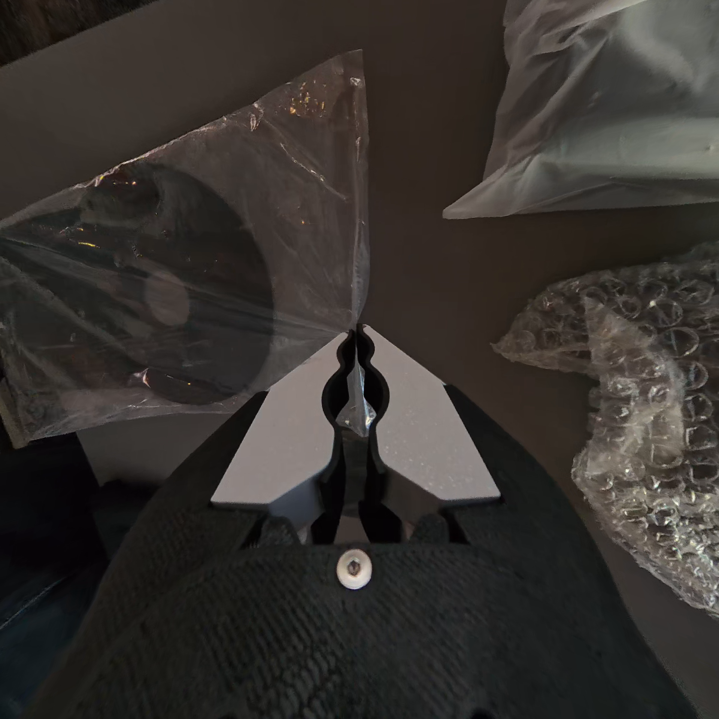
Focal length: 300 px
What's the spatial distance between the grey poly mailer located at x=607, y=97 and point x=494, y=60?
6.9 cm
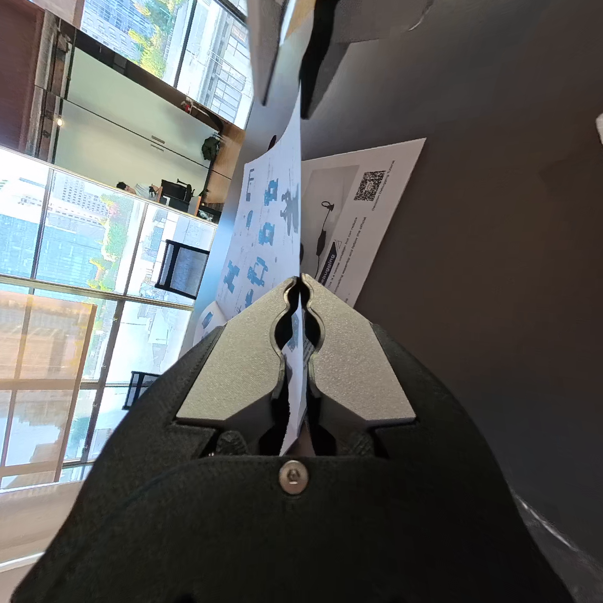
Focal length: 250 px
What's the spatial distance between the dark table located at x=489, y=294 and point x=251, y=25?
16.1 cm
